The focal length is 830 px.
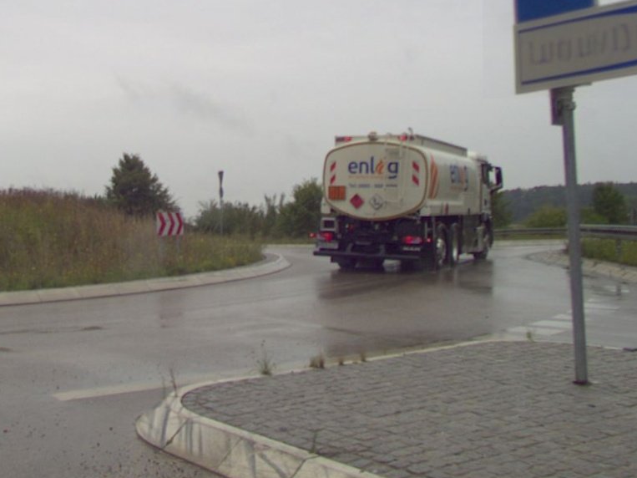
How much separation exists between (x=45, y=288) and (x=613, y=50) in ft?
33.8

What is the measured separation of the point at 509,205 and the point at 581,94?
0.87m

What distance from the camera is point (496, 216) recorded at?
6466 mm

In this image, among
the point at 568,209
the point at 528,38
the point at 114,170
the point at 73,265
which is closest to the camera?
the point at 528,38

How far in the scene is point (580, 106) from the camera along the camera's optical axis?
20.5ft

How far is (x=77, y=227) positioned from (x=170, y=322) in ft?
31.1

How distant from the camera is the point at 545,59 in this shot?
6.29 metres

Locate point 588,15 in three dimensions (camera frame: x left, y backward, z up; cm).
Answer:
(-175, -609, 147)

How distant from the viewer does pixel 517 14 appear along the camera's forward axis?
6473 mm

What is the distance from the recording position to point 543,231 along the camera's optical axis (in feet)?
180

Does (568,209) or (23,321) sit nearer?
(23,321)

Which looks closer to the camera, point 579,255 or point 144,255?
point 144,255

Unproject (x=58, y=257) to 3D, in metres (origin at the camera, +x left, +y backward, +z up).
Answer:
(5.42, -16.81, -0.41)

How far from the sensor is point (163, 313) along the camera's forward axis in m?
11.5

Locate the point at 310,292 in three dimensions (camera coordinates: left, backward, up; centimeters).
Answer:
(25, -1903, -113)

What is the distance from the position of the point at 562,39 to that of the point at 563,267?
15.5 metres

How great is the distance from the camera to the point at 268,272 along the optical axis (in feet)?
61.7

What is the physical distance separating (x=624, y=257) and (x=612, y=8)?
15612 millimetres

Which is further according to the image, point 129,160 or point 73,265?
point 129,160

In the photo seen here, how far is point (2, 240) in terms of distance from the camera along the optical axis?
1609 cm

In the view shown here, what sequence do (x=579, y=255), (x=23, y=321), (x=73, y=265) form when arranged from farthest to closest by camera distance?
(x=579, y=255)
(x=73, y=265)
(x=23, y=321)

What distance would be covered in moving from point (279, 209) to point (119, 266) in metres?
37.1

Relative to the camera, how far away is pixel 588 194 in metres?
71.3
